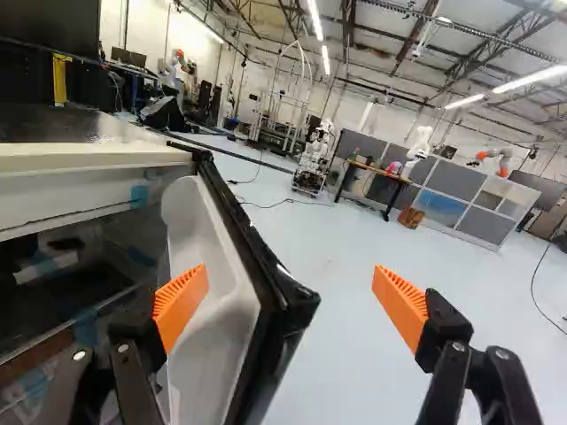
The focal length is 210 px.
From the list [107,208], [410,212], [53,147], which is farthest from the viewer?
[410,212]

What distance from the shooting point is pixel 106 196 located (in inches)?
17.05

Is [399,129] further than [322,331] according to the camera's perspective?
Yes

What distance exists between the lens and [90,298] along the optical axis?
21.58 inches

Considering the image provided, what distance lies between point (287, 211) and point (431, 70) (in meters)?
7.755

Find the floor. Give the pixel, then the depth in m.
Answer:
[342, 353], 1.091 m

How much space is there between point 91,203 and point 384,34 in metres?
8.141

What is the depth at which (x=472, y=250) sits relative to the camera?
11.529ft

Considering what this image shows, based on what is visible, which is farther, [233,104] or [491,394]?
[233,104]

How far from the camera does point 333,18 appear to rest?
18.503 ft

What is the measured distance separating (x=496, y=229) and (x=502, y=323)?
8.661ft

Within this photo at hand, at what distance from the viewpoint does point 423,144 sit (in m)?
3.015

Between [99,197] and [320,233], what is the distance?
208.0cm

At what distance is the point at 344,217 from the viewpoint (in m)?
3.130

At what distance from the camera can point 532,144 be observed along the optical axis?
670.4cm

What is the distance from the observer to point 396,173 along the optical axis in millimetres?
3488

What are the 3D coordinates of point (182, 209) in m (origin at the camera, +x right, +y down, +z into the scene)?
(-0.233, -0.025, 0.446)

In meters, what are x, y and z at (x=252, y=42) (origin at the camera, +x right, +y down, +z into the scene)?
(-1.473, -6.531, 7.631)
